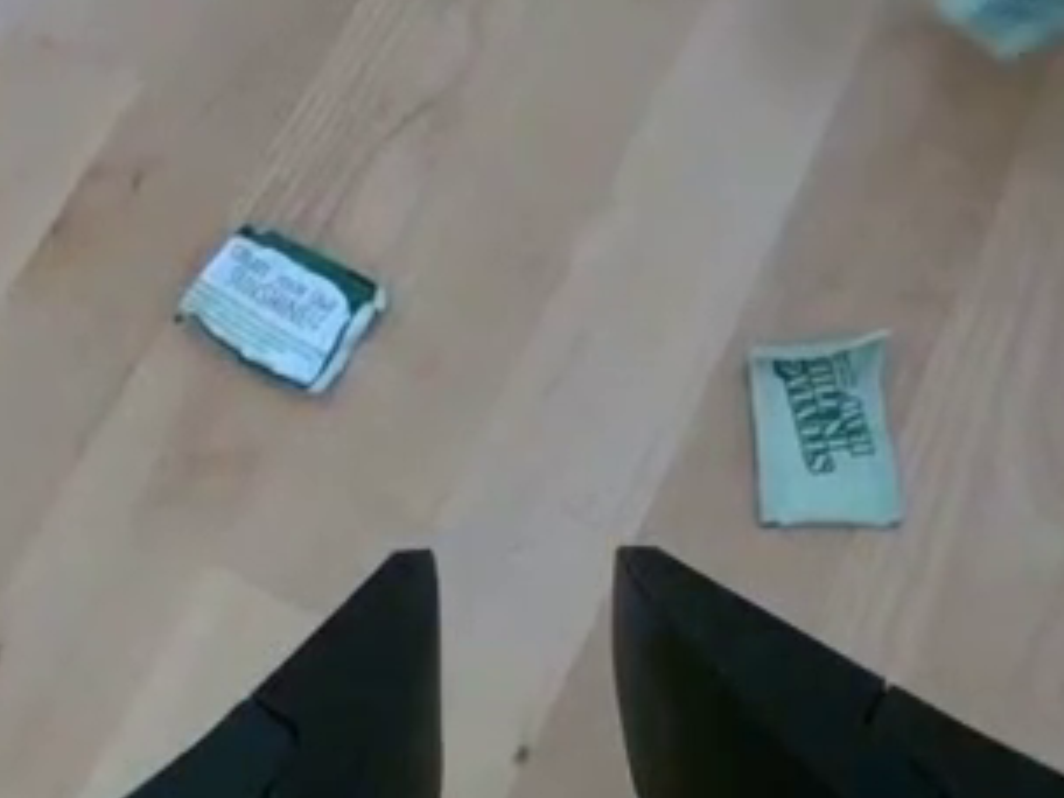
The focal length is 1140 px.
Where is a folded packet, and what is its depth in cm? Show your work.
Location: (288, 309)
Opposite edges: (211, 256), (351, 349)
Span in pixels = sqrt((351 - 211)**2 + (349 - 256)**2) = 168 px
Real span ~ 4.8 cm
Distance from the camera = focal length * real span / span in pixels = 1140 * 4.8 / 168 = 32.6 cm
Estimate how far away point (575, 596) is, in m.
0.29
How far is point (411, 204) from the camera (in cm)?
32.5
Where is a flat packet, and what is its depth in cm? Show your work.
Location: (827, 428)
Opposite edges: (814, 342), (830, 526)
Span in pixels = sqrt((830 - 814)**2 + (526 - 342)**2) = 185 px
Real span ~ 4.8 cm
Distance from the camera = focal length * real span / span in pixels = 1140 * 4.8 / 185 = 29.6 cm
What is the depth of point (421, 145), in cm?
33.0
